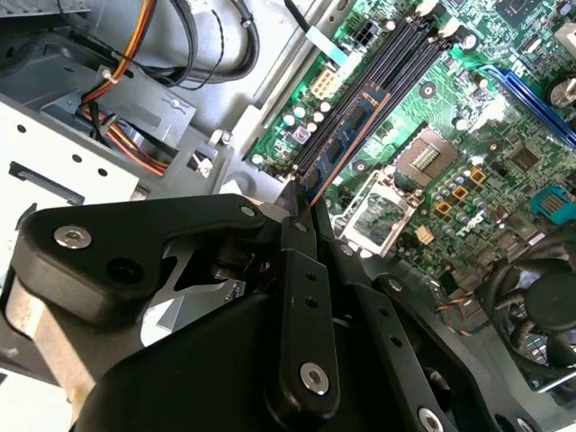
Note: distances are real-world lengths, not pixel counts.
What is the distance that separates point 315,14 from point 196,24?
0.275ft

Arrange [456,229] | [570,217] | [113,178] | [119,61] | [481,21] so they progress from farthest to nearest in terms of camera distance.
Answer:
[456,229] → [570,217] → [481,21] → [119,61] → [113,178]

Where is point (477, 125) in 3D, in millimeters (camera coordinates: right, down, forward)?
(148, -70, 275)

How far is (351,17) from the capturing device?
23.6cm

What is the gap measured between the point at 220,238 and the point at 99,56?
178 millimetres

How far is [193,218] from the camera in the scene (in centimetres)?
9.5

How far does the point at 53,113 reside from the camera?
0.866 ft

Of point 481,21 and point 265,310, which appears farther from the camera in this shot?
point 481,21

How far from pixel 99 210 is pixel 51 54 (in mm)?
186

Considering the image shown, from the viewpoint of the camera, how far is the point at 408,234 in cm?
32.9

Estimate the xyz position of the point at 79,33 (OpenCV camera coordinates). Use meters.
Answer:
(-0.126, -0.110, 0.213)

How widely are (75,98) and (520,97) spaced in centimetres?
33.2

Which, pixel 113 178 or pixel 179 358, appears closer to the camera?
pixel 179 358

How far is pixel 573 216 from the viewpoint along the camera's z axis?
0.28 meters

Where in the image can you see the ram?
[346,134]

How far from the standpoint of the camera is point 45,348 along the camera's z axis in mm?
65

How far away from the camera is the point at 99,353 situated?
0.06 meters

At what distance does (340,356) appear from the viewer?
0.08 metres
